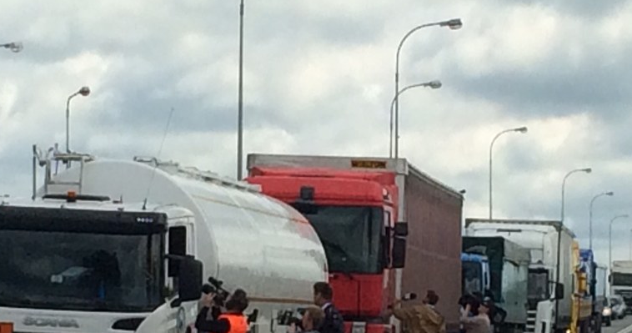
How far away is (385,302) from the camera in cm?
2850

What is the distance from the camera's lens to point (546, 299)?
49221mm

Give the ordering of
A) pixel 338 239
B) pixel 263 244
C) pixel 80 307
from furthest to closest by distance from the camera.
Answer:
pixel 338 239
pixel 263 244
pixel 80 307

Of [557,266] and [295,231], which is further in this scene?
[557,266]

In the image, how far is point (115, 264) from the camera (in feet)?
62.2

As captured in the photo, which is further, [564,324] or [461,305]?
[564,324]

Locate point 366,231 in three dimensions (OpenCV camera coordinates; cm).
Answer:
(68, 88, 2830)

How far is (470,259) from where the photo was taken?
3988cm

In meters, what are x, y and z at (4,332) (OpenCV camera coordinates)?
(-2.77, 1.48, 18.68)

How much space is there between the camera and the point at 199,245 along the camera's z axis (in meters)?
20.4

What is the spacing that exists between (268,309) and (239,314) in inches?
118

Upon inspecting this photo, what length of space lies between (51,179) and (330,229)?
792 cm

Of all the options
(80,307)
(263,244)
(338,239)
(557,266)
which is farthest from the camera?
(557,266)

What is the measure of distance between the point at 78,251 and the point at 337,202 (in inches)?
385

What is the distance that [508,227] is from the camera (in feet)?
167

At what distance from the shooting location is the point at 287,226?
82.0 feet

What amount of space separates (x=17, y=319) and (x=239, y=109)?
70.2 ft

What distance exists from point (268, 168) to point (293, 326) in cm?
606

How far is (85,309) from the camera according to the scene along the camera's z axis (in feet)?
61.6

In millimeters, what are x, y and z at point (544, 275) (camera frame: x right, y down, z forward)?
(5364, 2561, 48840)

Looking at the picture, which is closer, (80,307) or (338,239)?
(80,307)

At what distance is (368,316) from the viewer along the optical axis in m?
28.2

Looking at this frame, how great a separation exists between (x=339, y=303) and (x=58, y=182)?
800cm
